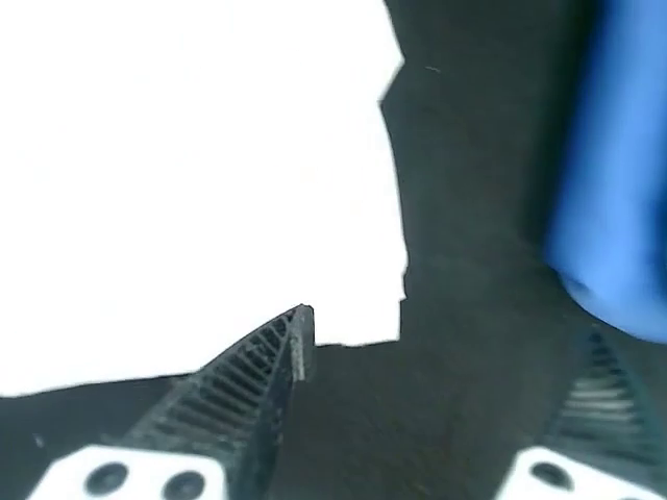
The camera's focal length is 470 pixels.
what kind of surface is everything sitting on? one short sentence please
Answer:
it's a dark, nearly black surface.
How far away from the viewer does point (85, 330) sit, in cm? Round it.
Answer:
The camera is 20 centimetres from point (85, 330).
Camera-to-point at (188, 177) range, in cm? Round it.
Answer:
It's roughly 18 centimetres from the lens.
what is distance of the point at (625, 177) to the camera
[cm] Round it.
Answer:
Close to 16 centimetres.
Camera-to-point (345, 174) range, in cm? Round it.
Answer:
18 centimetres or so.
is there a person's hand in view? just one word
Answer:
no
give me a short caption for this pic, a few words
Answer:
gripper near white and blue items
